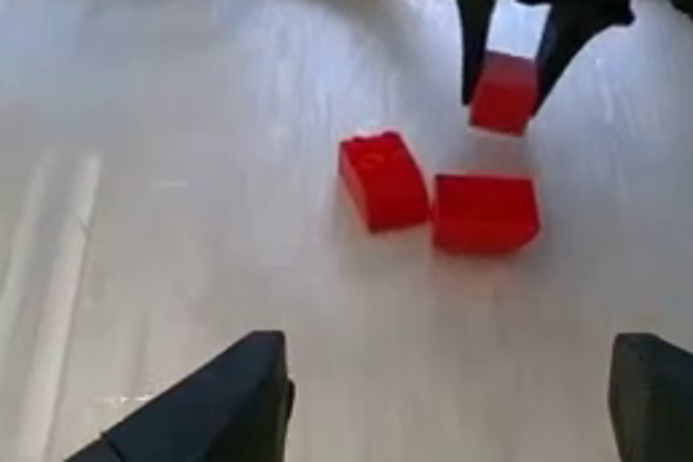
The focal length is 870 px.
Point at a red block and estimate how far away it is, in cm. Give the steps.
Pixel: (377, 165)
Opposite edges: (363, 138), (407, 226)
Size in pixels = sqrt((407 - 363)^2 + (226 - 138)^2) = 98 px
Physical size: about 5.0 cm
Depth = focal length * physical size / size in pixels = 870 * 5.0 / 98 = 44.4 cm
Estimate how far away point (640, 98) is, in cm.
50.4
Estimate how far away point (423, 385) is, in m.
0.359
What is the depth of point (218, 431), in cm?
7.8
